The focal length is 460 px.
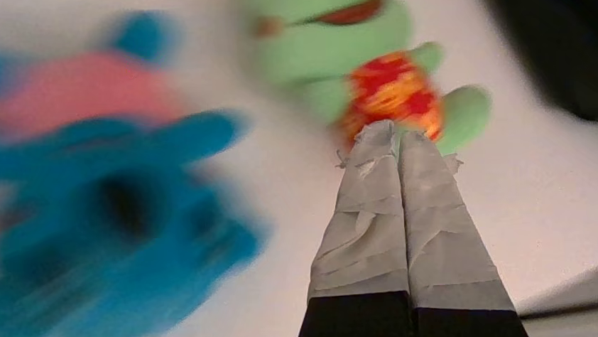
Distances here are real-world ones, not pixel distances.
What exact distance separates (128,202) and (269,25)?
0.158 metres

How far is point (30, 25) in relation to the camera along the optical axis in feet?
1.124

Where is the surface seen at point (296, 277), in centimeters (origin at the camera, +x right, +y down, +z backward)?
(-0.1, 7.0, -30.4)

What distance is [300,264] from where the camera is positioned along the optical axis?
308mm

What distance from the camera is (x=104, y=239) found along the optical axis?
22.0 cm

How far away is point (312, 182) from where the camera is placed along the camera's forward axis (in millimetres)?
334

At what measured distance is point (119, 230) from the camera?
221mm

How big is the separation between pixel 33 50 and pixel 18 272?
7.24 inches

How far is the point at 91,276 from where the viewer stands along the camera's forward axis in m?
0.215

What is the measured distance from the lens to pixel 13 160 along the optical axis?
23.7 cm

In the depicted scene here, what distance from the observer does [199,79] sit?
35.2 centimetres

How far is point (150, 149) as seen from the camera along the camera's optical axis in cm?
23.6

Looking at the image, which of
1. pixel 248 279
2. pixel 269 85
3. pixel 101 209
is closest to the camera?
pixel 101 209

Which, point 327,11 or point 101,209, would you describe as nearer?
point 101,209

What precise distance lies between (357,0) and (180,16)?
0.474 feet

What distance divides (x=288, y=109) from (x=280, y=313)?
0.150m

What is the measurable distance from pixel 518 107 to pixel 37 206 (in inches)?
14.71

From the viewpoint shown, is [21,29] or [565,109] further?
[565,109]

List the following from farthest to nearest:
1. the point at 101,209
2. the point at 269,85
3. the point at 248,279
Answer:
the point at 269,85 → the point at 248,279 → the point at 101,209

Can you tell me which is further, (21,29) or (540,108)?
(540,108)

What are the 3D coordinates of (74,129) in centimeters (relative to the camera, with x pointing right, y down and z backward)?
(-11.0, -1.9, -24.1)

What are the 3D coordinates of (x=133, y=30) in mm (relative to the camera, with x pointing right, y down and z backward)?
(-102, -86, -297)
